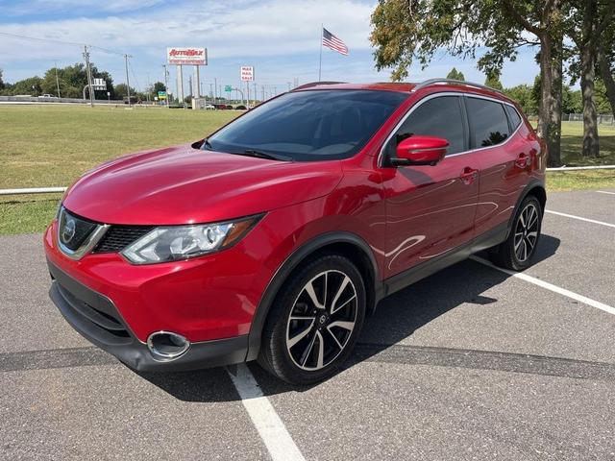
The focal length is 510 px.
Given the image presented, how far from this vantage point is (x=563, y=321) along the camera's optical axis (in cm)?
402

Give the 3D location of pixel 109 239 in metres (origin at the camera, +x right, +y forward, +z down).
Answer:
(-0.98, 2.54, 0.05)

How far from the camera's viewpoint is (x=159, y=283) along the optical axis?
2377 mm

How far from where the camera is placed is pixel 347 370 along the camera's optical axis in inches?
127

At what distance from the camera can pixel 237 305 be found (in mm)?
2525

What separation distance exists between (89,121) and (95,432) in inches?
1618

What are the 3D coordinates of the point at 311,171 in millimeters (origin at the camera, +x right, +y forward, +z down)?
(25, 2904, -335)

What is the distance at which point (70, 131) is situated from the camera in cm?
2838

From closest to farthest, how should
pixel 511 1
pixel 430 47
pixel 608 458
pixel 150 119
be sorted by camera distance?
pixel 608 458, pixel 511 1, pixel 430 47, pixel 150 119

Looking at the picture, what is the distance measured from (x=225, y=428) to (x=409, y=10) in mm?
14411

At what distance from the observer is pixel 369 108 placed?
3637mm

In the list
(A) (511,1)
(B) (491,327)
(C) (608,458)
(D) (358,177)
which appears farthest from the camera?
(A) (511,1)

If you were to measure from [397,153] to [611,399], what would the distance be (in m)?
1.91

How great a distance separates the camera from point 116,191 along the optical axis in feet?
9.06

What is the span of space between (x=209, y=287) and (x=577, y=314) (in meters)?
3.20

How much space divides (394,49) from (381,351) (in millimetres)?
13626

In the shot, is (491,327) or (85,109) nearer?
(491,327)

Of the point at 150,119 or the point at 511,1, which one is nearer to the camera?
the point at 511,1

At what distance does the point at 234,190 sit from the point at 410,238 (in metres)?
1.44

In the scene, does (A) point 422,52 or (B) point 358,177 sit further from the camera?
(A) point 422,52

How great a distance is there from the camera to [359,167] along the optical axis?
3.10 metres

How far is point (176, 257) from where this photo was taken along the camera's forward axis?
2.40 metres

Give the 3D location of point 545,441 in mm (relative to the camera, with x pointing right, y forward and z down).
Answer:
(1194, 2572, 1059)
